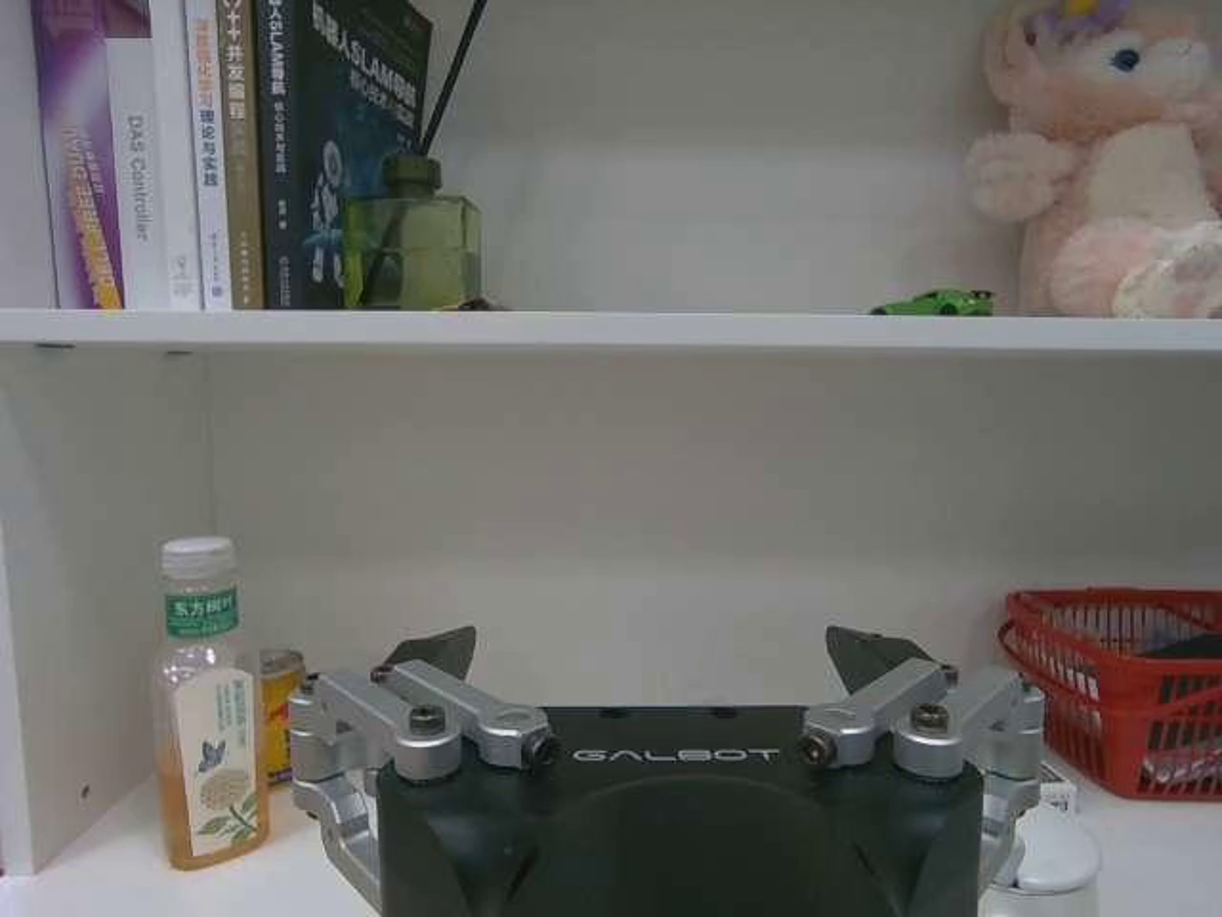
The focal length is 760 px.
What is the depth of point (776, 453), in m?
0.683
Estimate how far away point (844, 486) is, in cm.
68.9
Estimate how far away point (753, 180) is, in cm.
65.5
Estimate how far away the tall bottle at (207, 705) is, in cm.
48.6
